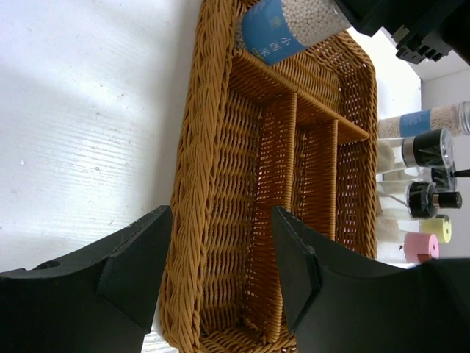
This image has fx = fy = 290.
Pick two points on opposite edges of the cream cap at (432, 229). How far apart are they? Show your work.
Real size ≈ 5.4 cm
Edges: (420, 229), (451, 229)
Size in pixels = 451 − 420 = 31 px
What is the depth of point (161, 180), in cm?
26.6
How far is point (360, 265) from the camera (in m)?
0.069
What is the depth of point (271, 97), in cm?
32.4
